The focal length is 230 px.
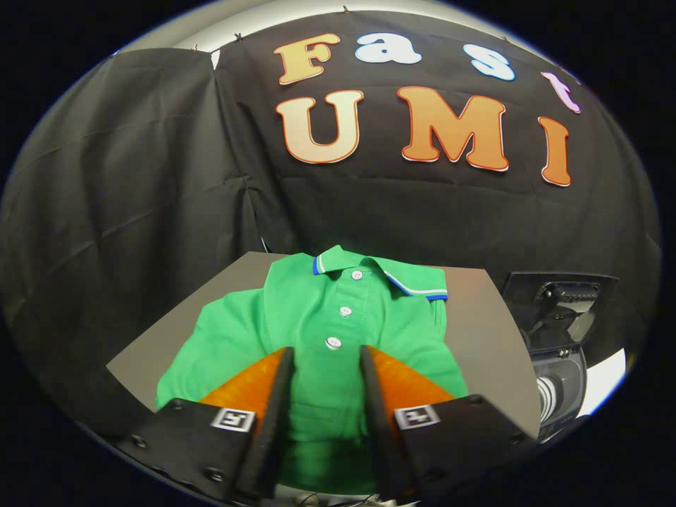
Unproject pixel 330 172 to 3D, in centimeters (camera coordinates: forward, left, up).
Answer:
(83.6, 2.6, 35.5)

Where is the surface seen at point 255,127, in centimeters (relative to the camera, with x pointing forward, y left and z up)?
(82.0, 34.8, 63.5)

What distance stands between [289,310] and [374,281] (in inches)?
3.32

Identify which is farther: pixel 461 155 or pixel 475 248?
pixel 475 248

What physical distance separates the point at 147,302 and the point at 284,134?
0.911m

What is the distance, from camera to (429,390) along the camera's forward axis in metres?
0.083

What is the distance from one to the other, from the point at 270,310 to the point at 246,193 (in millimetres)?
918

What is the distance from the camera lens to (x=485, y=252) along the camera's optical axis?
769 mm

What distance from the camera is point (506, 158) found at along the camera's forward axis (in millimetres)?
579

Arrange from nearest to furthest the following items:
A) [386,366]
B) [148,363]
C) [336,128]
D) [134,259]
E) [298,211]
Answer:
1. [386,366]
2. [148,363]
3. [134,259]
4. [336,128]
5. [298,211]

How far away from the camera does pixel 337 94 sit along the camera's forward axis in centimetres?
65.5

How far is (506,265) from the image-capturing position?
75.5 centimetres

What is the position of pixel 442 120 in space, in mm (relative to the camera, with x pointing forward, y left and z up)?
(599, -359, 520)

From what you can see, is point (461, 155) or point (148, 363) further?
point (461, 155)

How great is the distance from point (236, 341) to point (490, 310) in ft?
0.872

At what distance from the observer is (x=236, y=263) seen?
0.352 meters

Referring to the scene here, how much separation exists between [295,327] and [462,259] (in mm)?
842

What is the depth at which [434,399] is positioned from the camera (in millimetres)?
75

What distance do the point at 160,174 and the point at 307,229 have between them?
68.1 centimetres

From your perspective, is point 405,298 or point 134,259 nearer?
point 405,298

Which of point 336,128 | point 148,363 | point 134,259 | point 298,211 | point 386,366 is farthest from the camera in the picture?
point 298,211

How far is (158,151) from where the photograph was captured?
22.12 inches

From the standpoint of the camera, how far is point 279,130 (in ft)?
2.622
